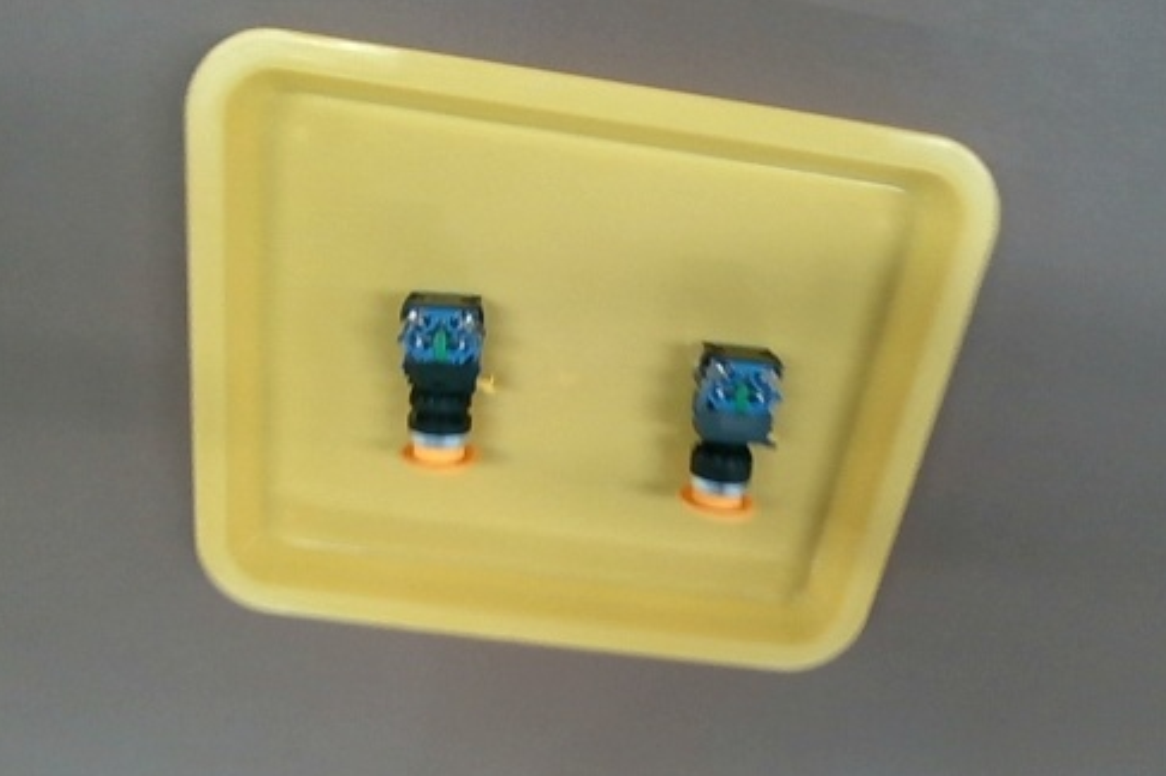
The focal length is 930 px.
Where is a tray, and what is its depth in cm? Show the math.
Location: (583, 216)
Endpoints: (191, 309), (934, 421)
Apparent size = sqrt((934 - 191)^2 + (421 - 309)^2) = 751 px
Actual size: about 33.4 cm
Distance = focal length * actual size / apparent size = 930 * 33.4 / 751 = 41.4 cm
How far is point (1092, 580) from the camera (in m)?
0.491
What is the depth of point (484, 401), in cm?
44.5
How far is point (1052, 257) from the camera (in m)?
0.418
